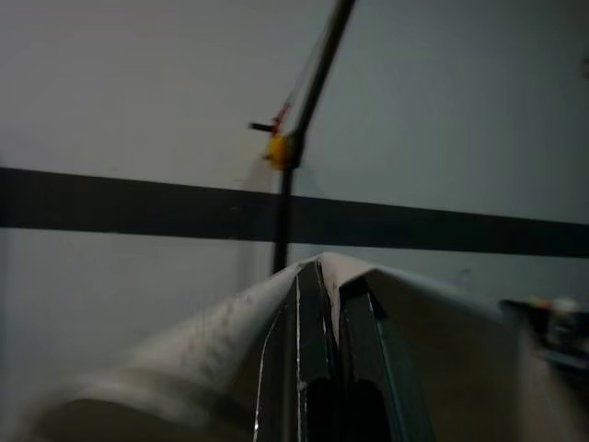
**Question:** Distance from camera to point (265,292): does it exceed 4 centimeters? Reply YES or NO.
**Answer:** YES

**Question:** Distance from camera to point (322,350): does it exceed 3 centimeters? Reply YES or NO.
**Answer:** YES

**Question:** Distance from camera to point (230,277): does it exceed 100 centimeters? Reply YES or NO.
**Answer:** NO

**Question:** Distance from camera to point (301,122): does it exceed 100 centimeters? Reply YES or NO.
**Answer:** NO

**Question:** Distance from camera to point (340,261): does it exceed 7.1 centimeters? Reply YES or NO.
**Answer:** YES

**Question:** Distance from camera to point (308,295): does it exceed 11 centimeters? Reply YES or NO.
**Answer:** NO

